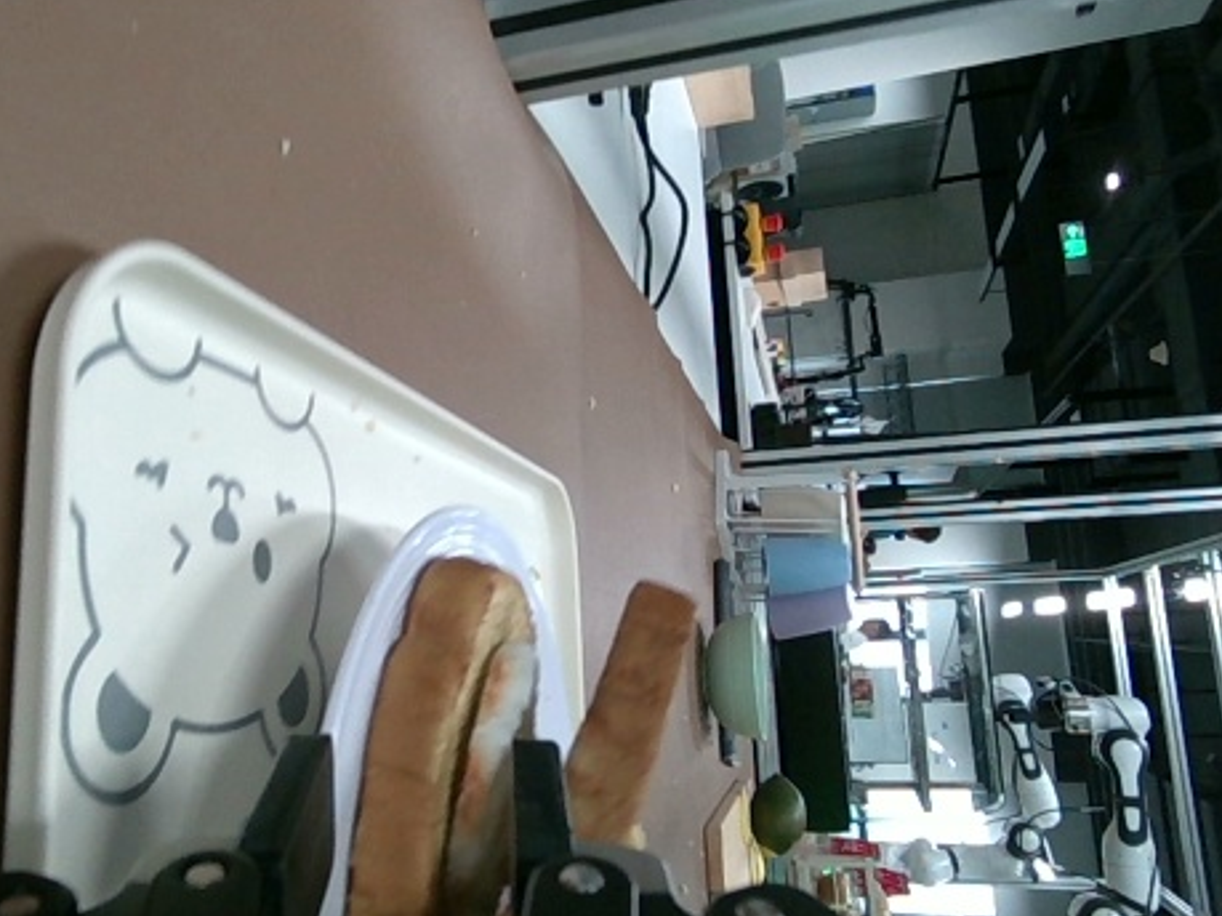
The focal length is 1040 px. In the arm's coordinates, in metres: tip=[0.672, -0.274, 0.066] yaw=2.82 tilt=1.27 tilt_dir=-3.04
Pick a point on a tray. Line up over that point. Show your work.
Tray: at (227, 477)
Where the gripper would land: (65, 831)
Offset right in the picture ≈ 0.043 m
Offset up in the picture ≈ 0.079 m
Picture right, in the arm's axes = (cos(yaw), sin(yaw)) = (cos(2.82), sin(2.82)) = (-0.949, 0.316)
Picture up, in the arm's axes = (-sin(yaw), cos(yaw)) = (-0.316, -0.949)
Move = offset right * picture right + offset up * picture up = 0.043 * (-0.949, 0.316) + 0.079 * (-0.316, -0.949) = (-0.066, -0.061) m
New position = tip + move = (0.672, -0.274) + (-0.066, -0.061) = (0.606, -0.335) m
Length of the move = sqrt((-0.066)^2 + (-0.061)^2) = 0.090 m
Lined up already (within 0.02 m)? 0.090 >= 0.02, so no
